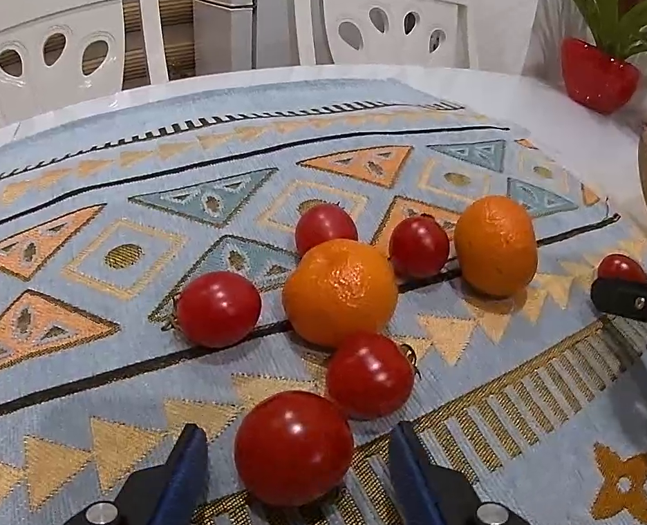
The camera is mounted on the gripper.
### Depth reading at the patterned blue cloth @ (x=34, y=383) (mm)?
130

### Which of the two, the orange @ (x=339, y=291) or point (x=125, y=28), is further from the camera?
point (x=125, y=28)

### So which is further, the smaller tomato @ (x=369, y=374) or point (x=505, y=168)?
point (x=505, y=168)

